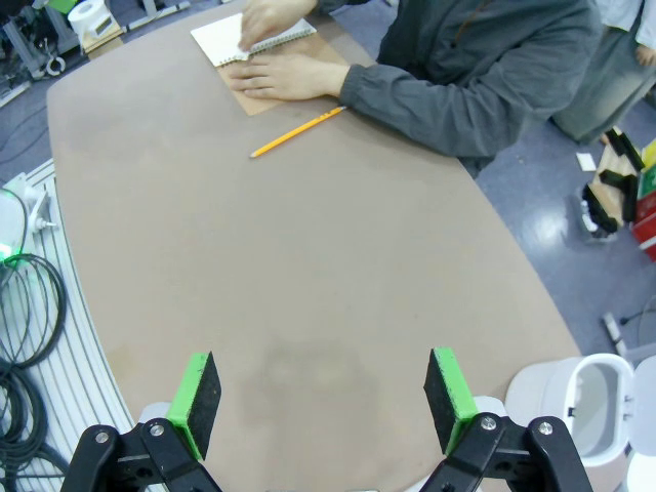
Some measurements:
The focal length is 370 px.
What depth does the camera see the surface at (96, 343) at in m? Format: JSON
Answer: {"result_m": 0.55}
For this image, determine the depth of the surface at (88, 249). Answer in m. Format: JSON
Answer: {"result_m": 0.46}
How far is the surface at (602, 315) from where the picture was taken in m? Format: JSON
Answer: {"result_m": 1.48}
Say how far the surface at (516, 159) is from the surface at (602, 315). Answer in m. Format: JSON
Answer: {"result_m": 0.91}
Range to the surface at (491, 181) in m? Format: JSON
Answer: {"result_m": 1.64}
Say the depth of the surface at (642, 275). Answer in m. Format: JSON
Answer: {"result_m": 1.58}
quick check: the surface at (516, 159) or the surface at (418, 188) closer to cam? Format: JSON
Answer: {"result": "surface at (418, 188)"}
